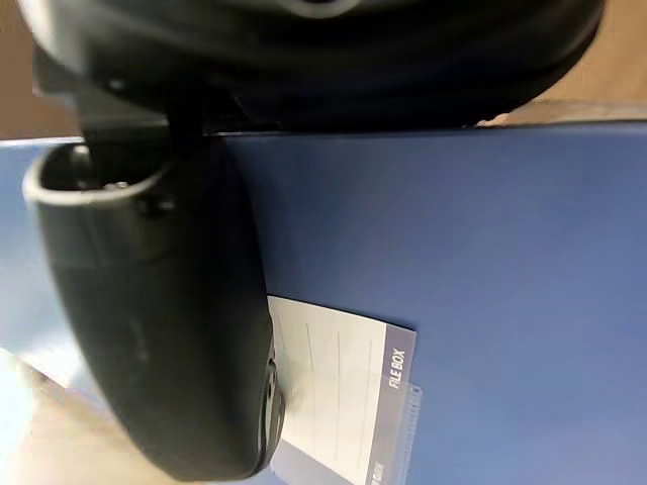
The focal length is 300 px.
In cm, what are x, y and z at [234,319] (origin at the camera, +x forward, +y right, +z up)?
(6.5, -2.0, -1.6)

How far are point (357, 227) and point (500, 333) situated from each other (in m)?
0.042

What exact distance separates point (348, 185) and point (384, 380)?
62 millimetres

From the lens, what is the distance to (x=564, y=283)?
62 mm

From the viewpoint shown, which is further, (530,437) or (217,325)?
(530,437)

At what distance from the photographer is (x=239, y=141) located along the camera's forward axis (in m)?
0.069

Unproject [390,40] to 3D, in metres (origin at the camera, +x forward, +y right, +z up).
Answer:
(0.042, 0.009, 0.028)

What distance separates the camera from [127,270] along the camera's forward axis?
0.050 metres

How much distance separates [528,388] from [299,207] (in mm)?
72

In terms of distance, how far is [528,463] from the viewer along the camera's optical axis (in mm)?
87

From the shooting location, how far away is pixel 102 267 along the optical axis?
0.163 ft

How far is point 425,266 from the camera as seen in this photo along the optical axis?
0.239 feet

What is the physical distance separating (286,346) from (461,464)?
68mm

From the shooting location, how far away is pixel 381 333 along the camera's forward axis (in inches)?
3.40

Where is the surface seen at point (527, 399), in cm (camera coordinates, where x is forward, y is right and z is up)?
(7.8, 5.0, -3.9)

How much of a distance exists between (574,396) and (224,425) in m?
0.082

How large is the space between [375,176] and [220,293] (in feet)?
0.130

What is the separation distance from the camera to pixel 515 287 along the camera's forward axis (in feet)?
0.216

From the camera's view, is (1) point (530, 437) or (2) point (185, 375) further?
(1) point (530, 437)

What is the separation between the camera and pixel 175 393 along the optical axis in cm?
6.3

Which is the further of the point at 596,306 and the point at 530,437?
the point at 530,437
